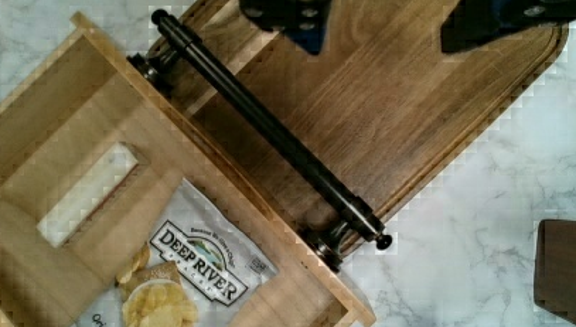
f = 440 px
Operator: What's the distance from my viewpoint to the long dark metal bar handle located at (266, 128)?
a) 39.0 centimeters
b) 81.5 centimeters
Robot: a
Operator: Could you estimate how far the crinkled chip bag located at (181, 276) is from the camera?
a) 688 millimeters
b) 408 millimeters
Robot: b
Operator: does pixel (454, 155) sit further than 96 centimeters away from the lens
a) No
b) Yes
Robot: a
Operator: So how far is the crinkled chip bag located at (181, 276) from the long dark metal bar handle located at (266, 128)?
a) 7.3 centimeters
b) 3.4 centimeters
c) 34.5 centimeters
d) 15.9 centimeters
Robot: d
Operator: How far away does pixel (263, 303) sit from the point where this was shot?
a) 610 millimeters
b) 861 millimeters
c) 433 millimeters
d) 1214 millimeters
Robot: c
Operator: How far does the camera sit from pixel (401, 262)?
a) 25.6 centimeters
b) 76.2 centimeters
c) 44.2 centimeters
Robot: c
